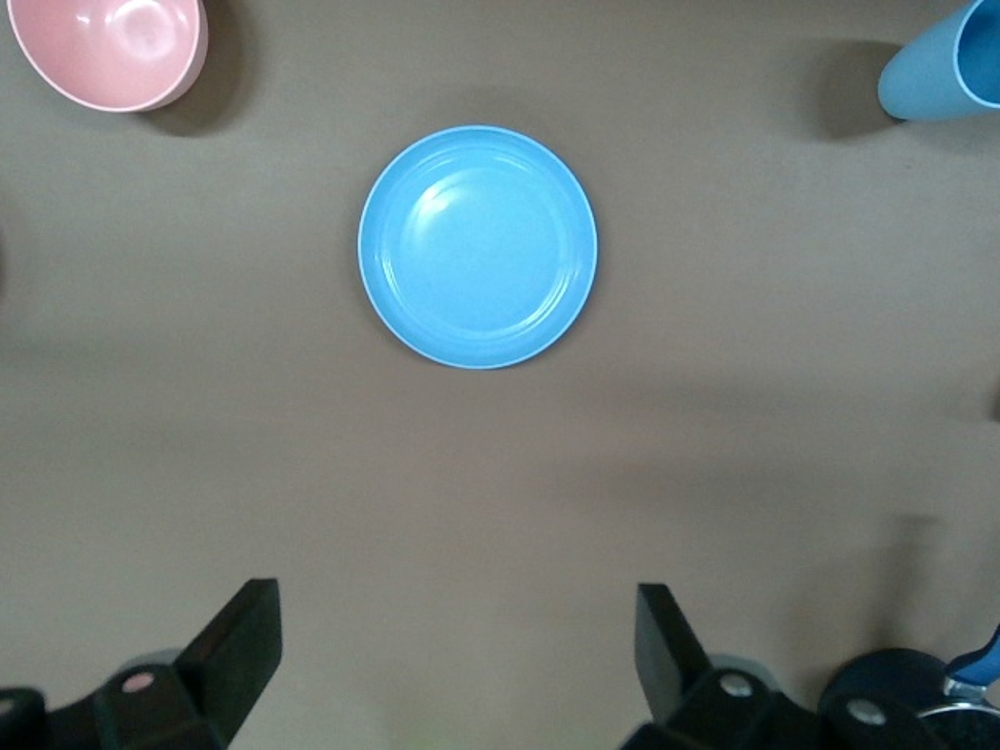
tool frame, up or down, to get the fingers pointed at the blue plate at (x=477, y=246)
up
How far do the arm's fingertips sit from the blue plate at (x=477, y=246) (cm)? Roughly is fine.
39 cm
